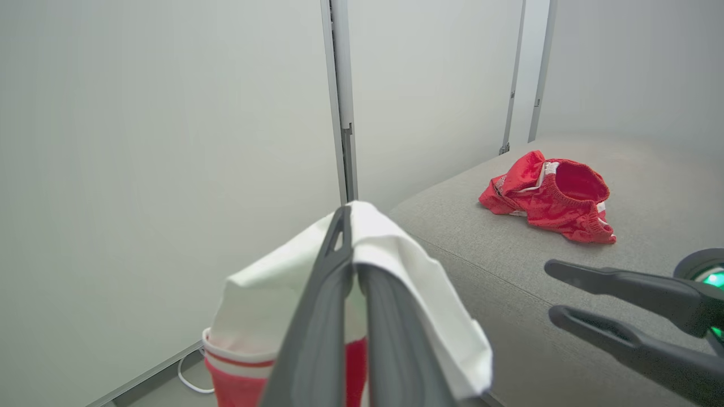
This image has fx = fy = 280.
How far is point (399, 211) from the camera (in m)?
0.621
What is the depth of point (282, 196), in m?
0.703
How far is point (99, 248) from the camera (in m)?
0.480
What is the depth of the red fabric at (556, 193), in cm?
48.2
